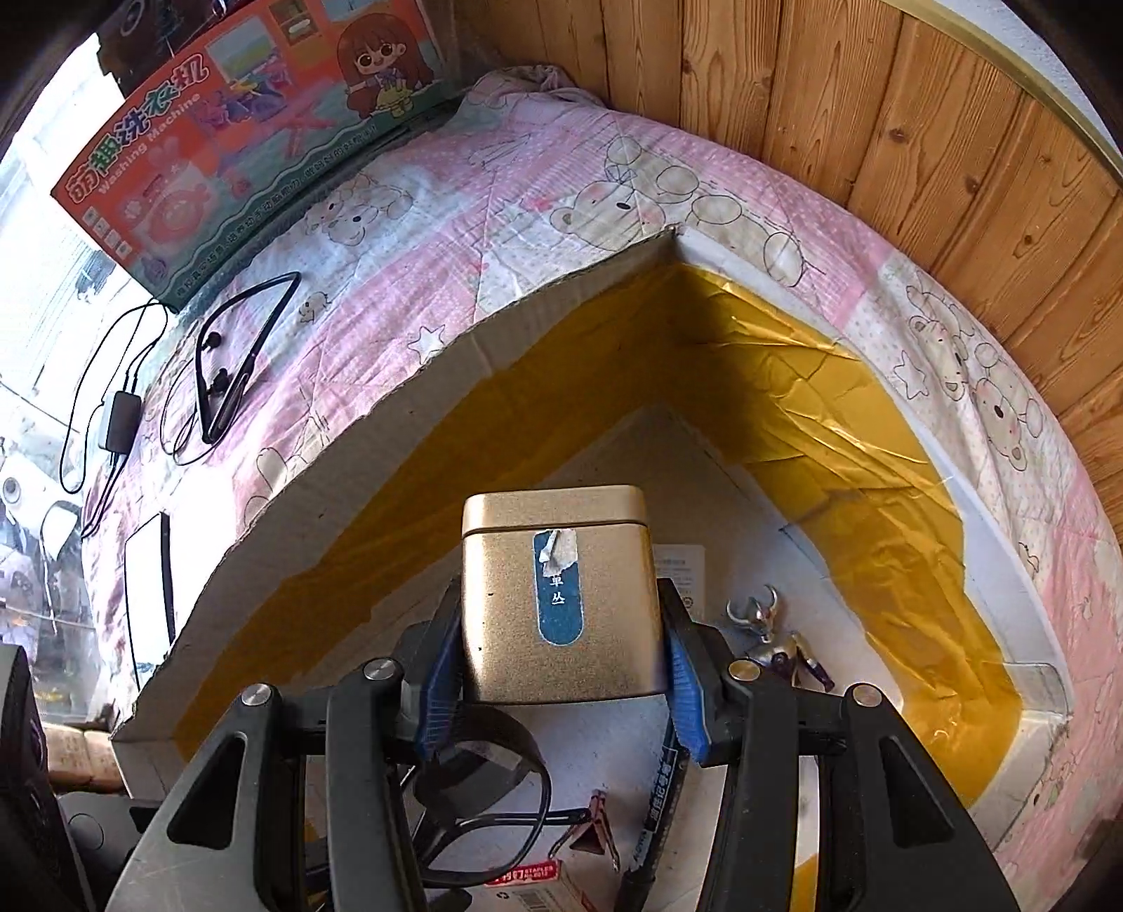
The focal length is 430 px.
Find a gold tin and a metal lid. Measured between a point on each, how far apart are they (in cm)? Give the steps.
Gold tin: at (563, 621), depth: about 9.0 cm
Metal lid: at (606, 504), depth: about 10.3 cm
Offset across the image: about 2.7 cm
Depth offset = 10.3 - 9.0 = 1.3 cm
Straight-line distance = sqrt(offset across the image^2 + depth offset^2) = sqrt(2.7^2 + 1.3^2) = 3.0 cm
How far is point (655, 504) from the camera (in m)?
0.205
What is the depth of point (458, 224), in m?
0.291
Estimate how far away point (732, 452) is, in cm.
18.2
